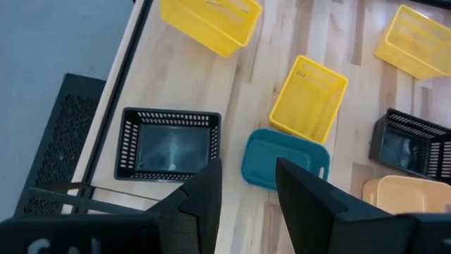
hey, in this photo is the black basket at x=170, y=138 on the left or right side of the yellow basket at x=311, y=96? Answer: left
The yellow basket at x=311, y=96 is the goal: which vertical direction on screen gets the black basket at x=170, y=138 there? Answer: up
